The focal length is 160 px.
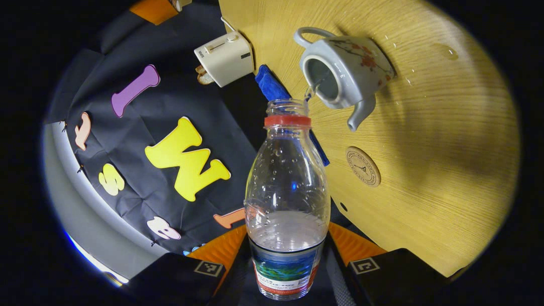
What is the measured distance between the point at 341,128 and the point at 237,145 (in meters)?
0.43

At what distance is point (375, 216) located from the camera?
365 millimetres

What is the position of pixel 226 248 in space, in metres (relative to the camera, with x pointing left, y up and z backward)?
(0.033, -0.071, -0.085)

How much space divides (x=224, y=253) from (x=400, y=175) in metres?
0.27

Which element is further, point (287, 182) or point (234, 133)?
point (234, 133)

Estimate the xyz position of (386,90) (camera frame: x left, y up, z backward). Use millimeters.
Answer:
(-131, 86, -137)

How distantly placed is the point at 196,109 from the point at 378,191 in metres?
0.69

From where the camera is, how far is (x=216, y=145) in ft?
2.04

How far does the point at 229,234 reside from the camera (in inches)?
4.12

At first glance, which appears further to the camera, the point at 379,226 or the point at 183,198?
the point at 183,198

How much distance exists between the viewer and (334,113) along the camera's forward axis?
0.30 metres

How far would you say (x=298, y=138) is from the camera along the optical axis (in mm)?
89

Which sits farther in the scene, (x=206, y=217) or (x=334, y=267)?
(x=206, y=217)

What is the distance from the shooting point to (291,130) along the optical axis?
8.8 centimetres

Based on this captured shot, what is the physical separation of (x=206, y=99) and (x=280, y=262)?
646 millimetres

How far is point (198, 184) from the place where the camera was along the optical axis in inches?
25.88

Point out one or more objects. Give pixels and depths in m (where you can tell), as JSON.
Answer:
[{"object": "water bottle", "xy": [287, 194]}, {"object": "blue towel", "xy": [274, 85], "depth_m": 0.435}]

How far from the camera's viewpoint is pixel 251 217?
90 mm
